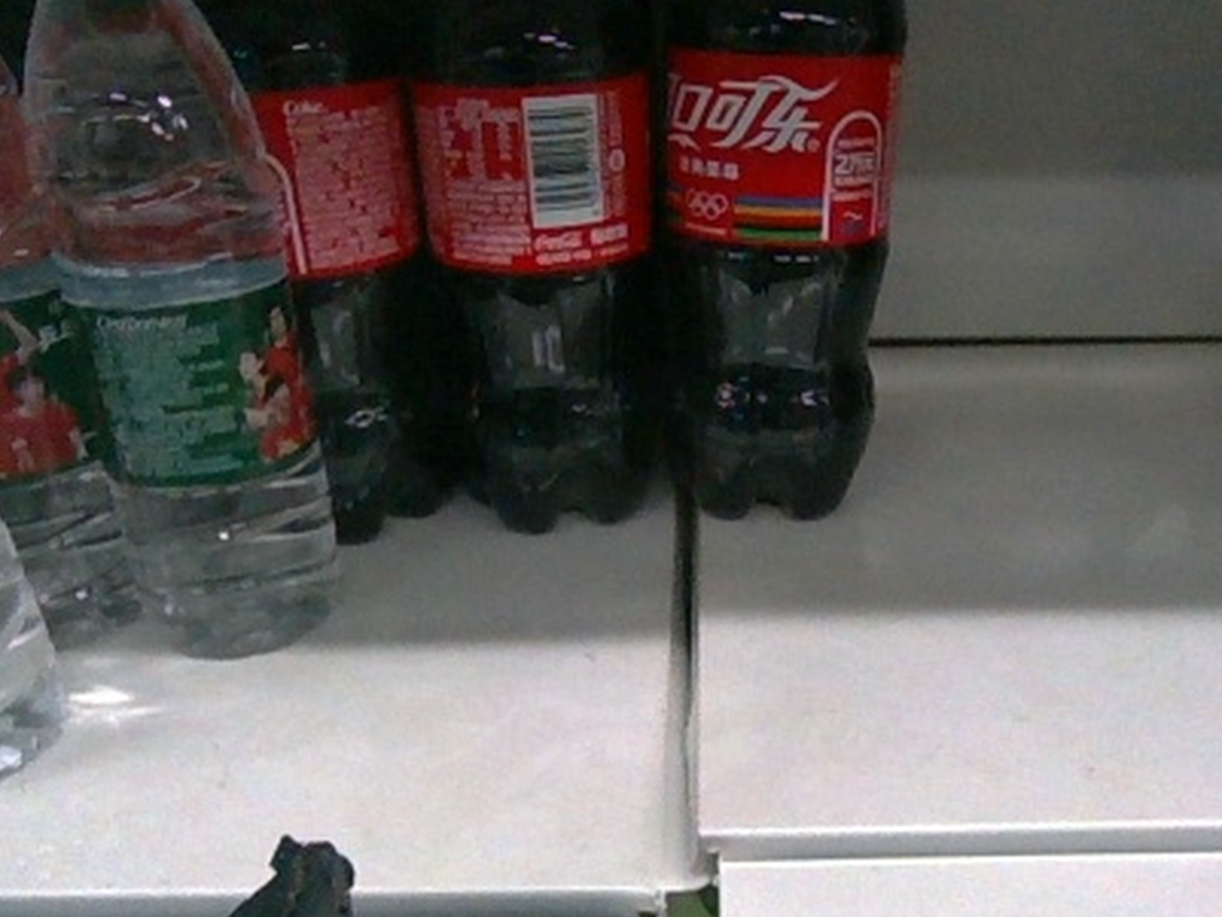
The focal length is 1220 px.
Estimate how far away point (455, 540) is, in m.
0.454
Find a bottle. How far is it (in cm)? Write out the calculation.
Pixel: (784, 28)
Edge pixels: (667, 174), (889, 182)
Apparent span = sqrt((889 - 667)**2 + (182 - 174)**2) = 222 px
Physical span ~ 7.3 cm
Distance = focal length * physical span / apparent span = 1220 * 7.3 / 222 = 40.1 cm
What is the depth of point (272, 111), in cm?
36.4
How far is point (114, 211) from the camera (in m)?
0.318
